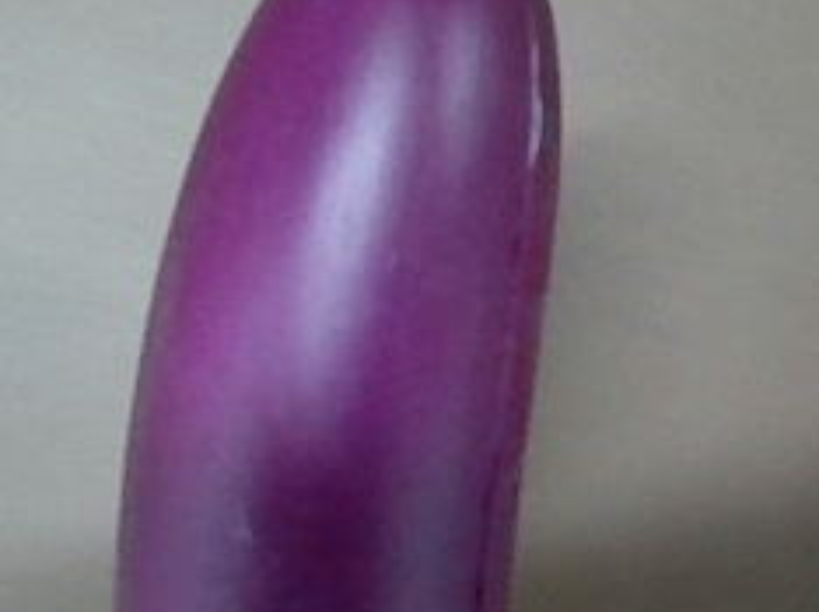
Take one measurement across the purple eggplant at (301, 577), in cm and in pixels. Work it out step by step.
Physical size ~ 3.5 cm
Opposite edges: (120, 561), (504, 596)
Apparent size = sqrt((504 - 120)**2 + (596 - 561)**2) = 386 px
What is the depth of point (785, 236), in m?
0.214
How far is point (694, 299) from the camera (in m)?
0.214
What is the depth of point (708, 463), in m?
0.215
